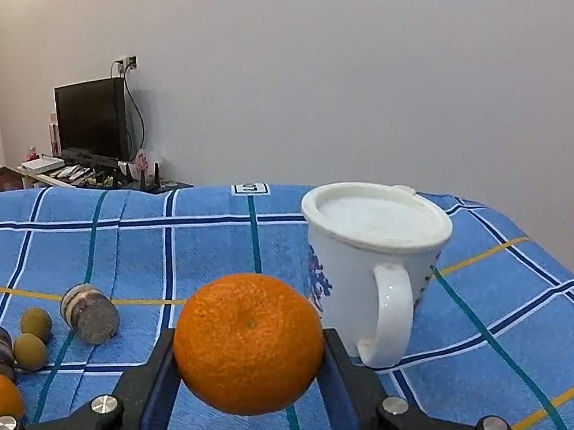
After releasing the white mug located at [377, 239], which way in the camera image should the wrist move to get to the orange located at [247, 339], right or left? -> left
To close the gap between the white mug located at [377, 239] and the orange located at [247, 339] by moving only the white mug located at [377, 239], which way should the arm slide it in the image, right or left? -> left
